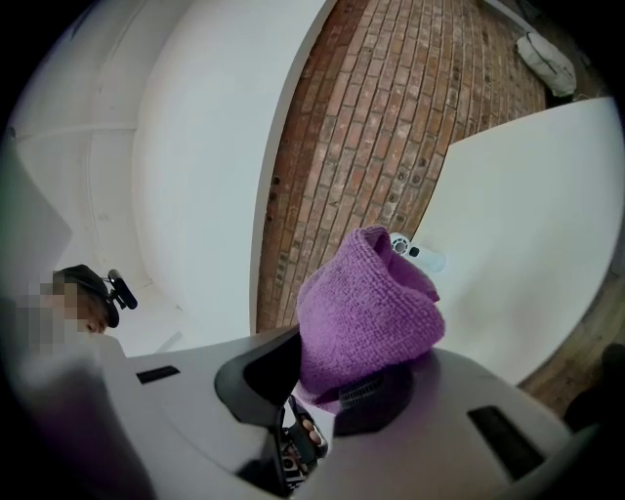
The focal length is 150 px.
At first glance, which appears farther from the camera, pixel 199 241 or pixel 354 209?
pixel 199 241

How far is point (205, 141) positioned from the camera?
0.494 meters

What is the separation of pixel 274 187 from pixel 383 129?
54.1 cm

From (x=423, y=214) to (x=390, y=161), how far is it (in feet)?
0.857

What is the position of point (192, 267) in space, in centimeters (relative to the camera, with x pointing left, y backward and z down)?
(85.3, -83.9, 9.9)

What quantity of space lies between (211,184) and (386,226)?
0.824 metres

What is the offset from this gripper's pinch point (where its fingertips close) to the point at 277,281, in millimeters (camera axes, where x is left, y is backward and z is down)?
(230, -769, 125)

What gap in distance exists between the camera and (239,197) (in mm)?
562

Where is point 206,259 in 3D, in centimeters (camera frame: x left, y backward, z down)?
(66.0, -76.4, 4.0)

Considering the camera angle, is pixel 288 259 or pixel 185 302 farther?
pixel 185 302

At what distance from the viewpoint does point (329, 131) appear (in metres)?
0.514

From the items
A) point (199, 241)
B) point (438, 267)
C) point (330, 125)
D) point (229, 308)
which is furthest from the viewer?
point (229, 308)

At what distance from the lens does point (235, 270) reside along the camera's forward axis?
726 mm

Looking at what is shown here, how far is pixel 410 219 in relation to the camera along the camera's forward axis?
22.13 inches

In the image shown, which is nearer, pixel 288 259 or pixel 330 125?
pixel 330 125

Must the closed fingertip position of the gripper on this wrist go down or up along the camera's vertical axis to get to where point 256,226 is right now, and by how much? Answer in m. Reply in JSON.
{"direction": "up", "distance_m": 0.172}

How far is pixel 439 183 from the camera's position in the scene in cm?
45.6

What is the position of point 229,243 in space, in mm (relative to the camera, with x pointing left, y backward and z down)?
(435, -669, -45)

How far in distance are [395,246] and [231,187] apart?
0.662 m

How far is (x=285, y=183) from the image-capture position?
2.113 ft

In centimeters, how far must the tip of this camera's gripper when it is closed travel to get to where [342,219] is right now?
58.7

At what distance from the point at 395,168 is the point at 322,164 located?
11.99 inches

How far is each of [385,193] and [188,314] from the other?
1.956 metres

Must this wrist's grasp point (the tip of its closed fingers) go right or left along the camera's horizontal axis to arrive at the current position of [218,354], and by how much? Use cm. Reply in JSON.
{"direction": "left", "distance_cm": 3.8}

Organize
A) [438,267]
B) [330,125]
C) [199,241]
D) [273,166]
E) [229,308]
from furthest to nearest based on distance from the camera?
1. [229,308]
2. [199,241]
3. [273,166]
4. [330,125]
5. [438,267]

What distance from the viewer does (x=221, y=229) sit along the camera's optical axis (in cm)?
65.1

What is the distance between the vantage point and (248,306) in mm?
812
